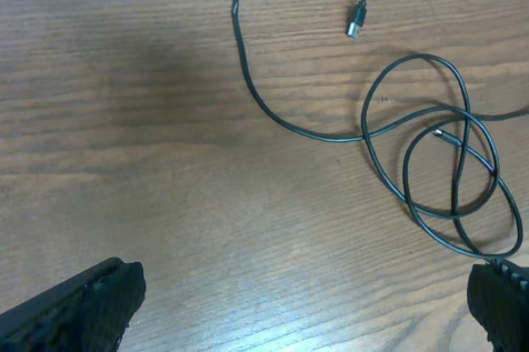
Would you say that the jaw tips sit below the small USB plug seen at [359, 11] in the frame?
Yes.
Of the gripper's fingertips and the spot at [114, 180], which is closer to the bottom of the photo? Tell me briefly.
The gripper's fingertips are closer to the bottom edge than the spot at [114, 180].
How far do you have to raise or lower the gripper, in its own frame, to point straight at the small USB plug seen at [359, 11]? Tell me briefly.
The gripper should go 4.1 cm up.
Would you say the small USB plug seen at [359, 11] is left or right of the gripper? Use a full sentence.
Measured against the claw, the small USB plug seen at [359, 11] lies right.
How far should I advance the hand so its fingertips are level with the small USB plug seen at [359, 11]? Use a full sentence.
The forward offset of the small USB plug seen at [359, 11] from the gripper's fingertips along the gripper's axis is 30.6 cm.
